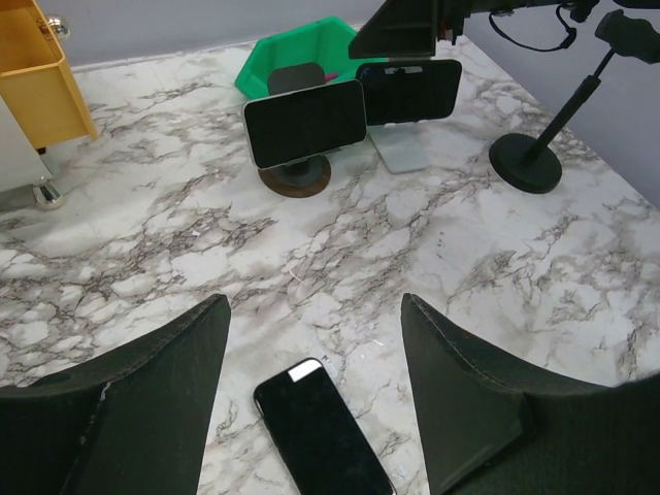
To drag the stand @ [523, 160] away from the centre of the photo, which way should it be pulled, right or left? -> Right
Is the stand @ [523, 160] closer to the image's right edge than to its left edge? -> Yes
